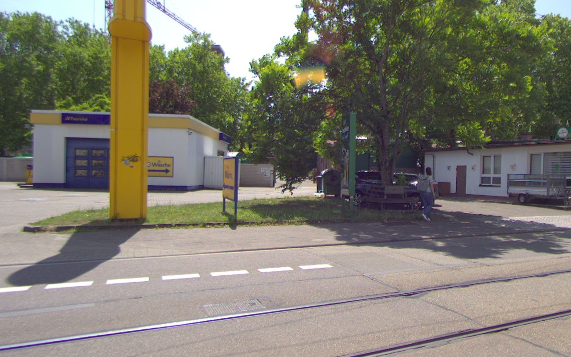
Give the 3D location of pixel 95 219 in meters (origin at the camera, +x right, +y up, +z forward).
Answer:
(-4.54, -0.97, 10.73)

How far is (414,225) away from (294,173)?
19.8 feet

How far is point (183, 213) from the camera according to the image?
11908mm

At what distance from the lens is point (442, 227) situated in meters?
11.6

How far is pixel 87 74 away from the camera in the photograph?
48.9 meters

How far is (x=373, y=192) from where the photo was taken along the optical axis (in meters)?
16.5

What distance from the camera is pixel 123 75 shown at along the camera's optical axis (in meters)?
11.2

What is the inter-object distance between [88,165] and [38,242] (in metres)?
20.1

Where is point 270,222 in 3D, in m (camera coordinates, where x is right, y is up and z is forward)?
(-0.38, -1.17, 11.71)

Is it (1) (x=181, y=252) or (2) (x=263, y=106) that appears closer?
(1) (x=181, y=252)

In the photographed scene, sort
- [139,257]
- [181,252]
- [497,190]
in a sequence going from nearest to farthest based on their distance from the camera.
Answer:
[139,257] → [181,252] → [497,190]

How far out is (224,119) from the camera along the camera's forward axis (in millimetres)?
47547

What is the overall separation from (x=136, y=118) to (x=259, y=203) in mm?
5071

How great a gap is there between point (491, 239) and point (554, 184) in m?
13.5

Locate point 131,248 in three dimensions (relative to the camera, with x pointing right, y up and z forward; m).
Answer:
(-2.88, -1.28, 8.36)

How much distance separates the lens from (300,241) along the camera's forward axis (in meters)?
9.17

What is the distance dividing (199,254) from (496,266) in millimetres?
5184

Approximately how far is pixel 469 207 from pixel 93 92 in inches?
1410

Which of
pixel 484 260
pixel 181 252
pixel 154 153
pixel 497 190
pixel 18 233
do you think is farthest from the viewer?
pixel 154 153

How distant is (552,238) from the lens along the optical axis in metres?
9.69

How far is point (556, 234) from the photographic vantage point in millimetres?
10250

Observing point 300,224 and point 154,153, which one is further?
point 154,153

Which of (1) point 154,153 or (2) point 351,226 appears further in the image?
(1) point 154,153
